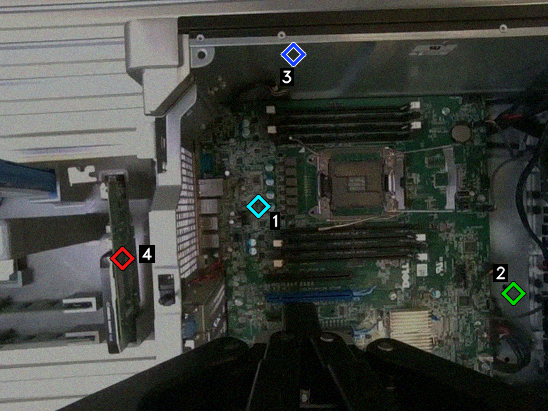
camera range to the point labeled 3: 23.8 cm
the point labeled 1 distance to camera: 35.9 cm
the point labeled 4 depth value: 31.5 cm
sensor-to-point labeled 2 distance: 36.0 cm
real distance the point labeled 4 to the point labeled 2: 40.5 cm
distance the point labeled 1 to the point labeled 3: 16.4 cm
